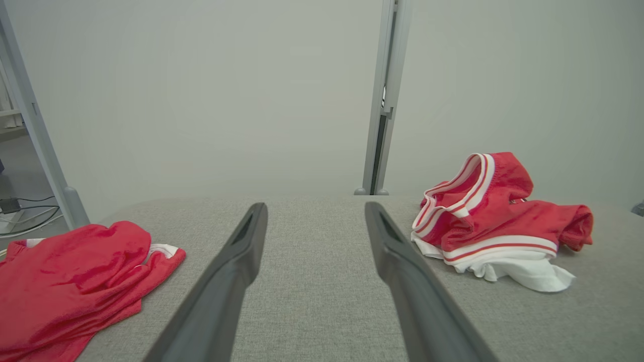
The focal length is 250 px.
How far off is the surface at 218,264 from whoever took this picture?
The camera is 0.076 metres from the surface at 218,264.
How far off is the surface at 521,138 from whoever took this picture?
The camera is 0.760 metres from the surface at 521,138.
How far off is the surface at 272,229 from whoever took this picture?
The camera is 0.360 metres from the surface at 272,229.
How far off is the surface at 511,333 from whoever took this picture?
The camera is 0.217 metres from the surface at 511,333.
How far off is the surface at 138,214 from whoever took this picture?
The camera is 0.405 metres from the surface at 138,214.
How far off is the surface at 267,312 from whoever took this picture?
The camera is 0.230 metres from the surface at 267,312.
